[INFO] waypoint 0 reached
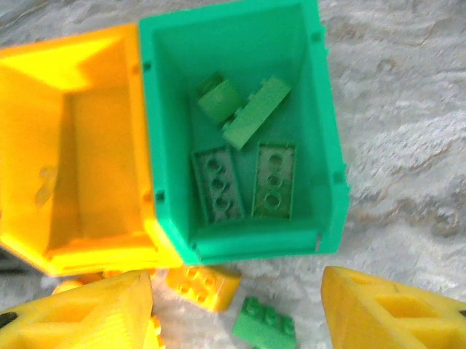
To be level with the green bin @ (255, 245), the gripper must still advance 10.1 centimetres.
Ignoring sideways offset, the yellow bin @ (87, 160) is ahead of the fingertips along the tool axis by 18.8 centimetres.
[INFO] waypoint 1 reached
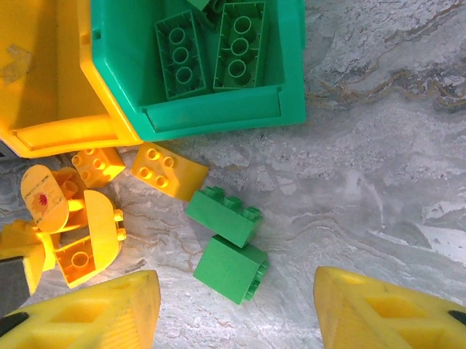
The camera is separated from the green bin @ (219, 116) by 18.9 centimetres.
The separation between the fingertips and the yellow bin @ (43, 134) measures 21.4 centimetres.
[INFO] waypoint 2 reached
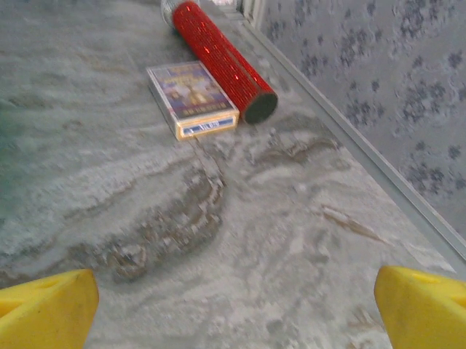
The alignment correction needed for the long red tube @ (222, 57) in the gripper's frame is 1.2 centimetres to the left and 5.7 centimetres up.
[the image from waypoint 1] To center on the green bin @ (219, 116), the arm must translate left.
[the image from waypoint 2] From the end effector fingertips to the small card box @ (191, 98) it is 20.1 centimetres.
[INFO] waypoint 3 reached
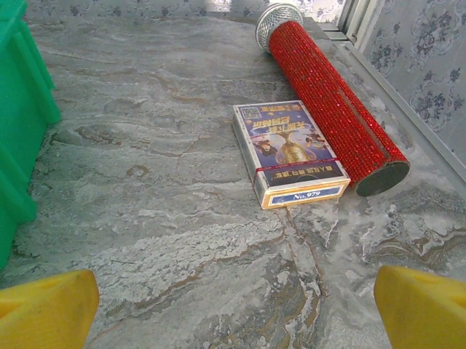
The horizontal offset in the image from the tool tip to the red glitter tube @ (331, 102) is 7.2 centimetres to the right.
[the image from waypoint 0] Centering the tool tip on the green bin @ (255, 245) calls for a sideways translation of 1.5 centimetres to the right.
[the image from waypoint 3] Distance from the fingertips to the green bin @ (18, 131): 16.5 centimetres.
